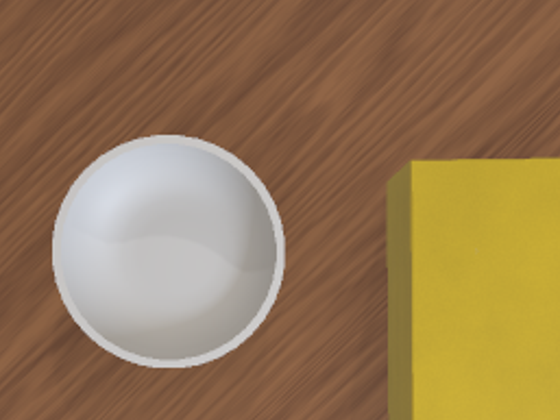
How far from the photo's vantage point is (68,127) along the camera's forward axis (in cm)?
25.0

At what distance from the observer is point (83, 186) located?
22.5 centimetres

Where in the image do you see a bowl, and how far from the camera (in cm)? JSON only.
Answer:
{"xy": [168, 251], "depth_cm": 24.1}

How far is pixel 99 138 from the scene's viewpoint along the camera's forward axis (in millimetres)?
249

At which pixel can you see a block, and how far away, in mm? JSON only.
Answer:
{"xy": [482, 357], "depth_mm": 193}

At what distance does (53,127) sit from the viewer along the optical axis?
0.250m

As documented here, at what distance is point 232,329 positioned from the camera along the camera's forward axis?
0.227 m

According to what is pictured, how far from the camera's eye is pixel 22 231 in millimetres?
246
